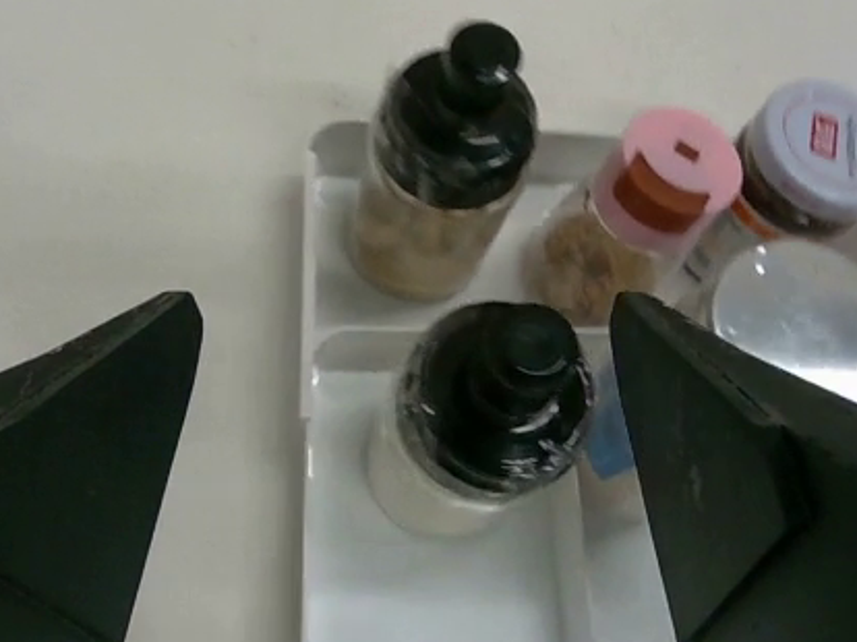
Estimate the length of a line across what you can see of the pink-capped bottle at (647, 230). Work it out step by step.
Actual span ≈ 4.7 cm
Opposite edges: (589, 179), (681, 260)
Span in the image = √((681 - 589)² + (260 - 179)²) = 123 px
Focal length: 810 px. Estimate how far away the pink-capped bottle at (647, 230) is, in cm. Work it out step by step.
Distance from the camera = focal length × actual span / span in the image = 810 × 4.7 / 123 = 31.0 cm
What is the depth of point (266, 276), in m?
0.364
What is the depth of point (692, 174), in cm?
29.2
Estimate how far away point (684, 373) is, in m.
0.106
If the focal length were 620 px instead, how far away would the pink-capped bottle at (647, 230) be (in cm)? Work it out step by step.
Distance from the camera = focal length × actual span / span in the image = 620 × 4.7 / 123 = 23.7 cm
